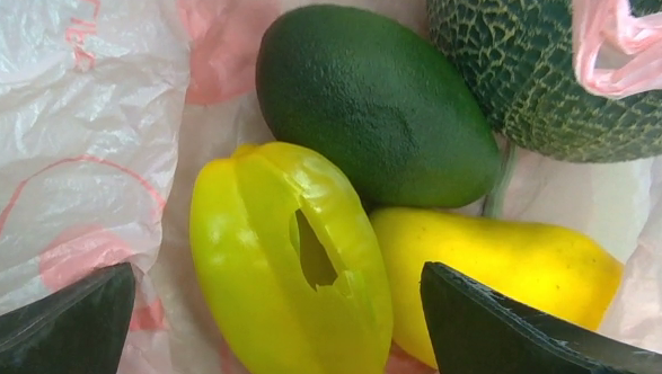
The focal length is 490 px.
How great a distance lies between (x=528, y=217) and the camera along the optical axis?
24.1cm

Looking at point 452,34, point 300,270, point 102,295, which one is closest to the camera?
point 102,295

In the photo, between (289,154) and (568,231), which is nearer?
(289,154)

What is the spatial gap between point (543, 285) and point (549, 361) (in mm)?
103

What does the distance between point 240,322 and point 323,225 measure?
1.62 inches

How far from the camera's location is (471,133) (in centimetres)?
17.6

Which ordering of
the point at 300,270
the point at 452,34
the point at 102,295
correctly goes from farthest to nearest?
the point at 452,34 > the point at 300,270 > the point at 102,295

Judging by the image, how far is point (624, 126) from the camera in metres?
0.16

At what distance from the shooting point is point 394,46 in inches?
6.36

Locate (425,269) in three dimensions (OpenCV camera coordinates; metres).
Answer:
(0.028, 0.025, 0.149)

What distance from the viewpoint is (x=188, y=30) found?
0.18 meters

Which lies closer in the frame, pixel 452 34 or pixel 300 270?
pixel 300 270

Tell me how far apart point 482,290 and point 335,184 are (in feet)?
0.18

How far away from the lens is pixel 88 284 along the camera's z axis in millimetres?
113

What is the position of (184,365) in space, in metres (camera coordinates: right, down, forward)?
(-0.053, 0.065, 0.172)

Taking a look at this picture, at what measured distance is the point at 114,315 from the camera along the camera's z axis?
4.92 inches

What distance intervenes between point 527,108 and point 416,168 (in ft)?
0.14

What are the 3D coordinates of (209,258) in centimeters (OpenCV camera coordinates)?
(-3.8, 2.3, 15.1)

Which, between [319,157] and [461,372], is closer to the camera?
[461,372]

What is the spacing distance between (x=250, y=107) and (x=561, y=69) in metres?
0.11

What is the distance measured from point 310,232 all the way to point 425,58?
0.233ft

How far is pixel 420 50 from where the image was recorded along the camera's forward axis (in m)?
0.17

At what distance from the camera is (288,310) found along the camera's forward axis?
0.15 m
